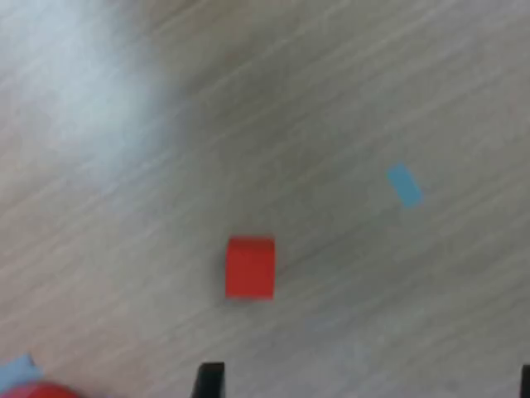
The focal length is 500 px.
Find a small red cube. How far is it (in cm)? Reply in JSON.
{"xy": [251, 257], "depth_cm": 25.9}
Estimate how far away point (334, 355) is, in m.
0.297
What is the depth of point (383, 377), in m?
0.298
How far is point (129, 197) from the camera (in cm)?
28.2
